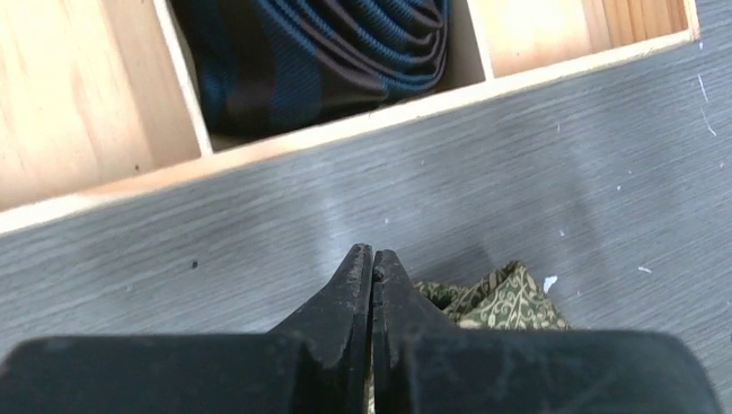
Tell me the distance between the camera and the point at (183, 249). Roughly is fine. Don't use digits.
twenty centimetres
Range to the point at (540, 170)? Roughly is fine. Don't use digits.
twenty-five centimetres
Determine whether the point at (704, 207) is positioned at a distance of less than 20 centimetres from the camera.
no
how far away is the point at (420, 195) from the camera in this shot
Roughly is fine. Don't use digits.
twenty-three centimetres
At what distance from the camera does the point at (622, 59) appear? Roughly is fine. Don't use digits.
twenty centimetres
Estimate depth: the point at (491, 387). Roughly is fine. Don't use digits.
three centimetres
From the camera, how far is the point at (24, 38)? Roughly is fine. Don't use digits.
eighteen centimetres
